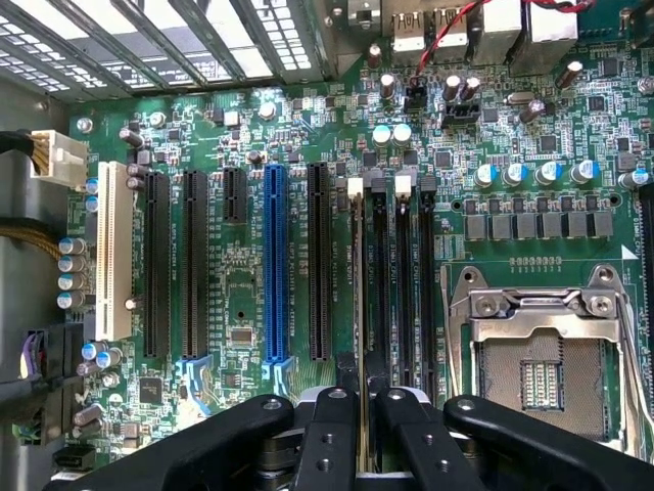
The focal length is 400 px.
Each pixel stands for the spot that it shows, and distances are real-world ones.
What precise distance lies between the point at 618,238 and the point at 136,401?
23.7 centimetres

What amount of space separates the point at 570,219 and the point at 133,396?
220 millimetres

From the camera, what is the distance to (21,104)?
19.5 centimetres

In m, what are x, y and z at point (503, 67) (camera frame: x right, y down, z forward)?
(0.081, -0.084, 0.182)

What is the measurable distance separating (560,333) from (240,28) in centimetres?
17.8

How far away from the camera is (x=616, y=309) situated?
167 mm

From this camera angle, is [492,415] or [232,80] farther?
[232,80]

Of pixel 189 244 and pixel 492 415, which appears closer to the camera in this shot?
pixel 492 415

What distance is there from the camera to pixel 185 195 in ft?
0.63

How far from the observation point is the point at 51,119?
20.9 centimetres

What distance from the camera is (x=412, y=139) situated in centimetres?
18.7

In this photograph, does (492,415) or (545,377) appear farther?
(545,377)

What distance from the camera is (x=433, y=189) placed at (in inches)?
6.50

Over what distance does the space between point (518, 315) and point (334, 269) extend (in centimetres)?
8.2

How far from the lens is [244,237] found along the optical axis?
7.72 inches

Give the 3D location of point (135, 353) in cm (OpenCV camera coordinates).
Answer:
(-9.6, 5.2, 20.1)

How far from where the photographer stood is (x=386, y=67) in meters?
0.19

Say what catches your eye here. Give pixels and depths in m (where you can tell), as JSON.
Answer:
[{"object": "ram", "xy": [359, 298]}, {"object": "open processor socket", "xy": [542, 357], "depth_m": 0.171}]
